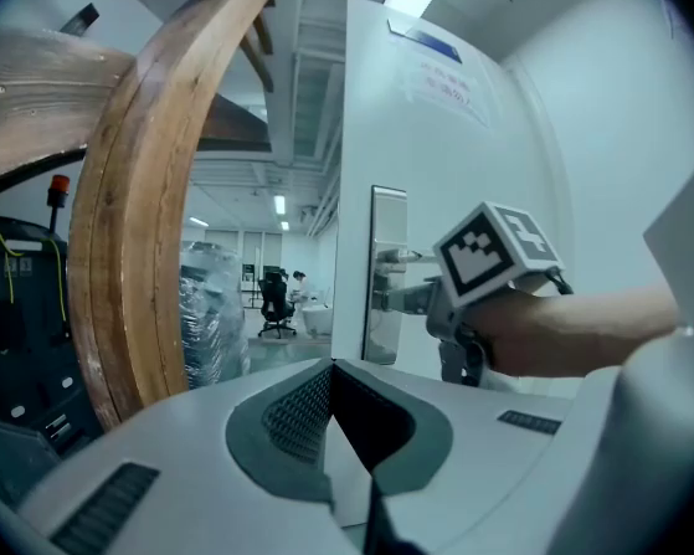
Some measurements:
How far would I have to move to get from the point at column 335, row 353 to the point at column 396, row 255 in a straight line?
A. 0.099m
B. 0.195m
B

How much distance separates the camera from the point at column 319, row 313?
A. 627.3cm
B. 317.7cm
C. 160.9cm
B

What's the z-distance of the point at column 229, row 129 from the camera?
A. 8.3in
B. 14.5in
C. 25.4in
C

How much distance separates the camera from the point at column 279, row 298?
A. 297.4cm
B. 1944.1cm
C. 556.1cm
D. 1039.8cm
A

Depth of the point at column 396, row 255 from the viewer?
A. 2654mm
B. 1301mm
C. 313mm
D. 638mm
C

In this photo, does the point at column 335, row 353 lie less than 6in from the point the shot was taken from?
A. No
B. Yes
A

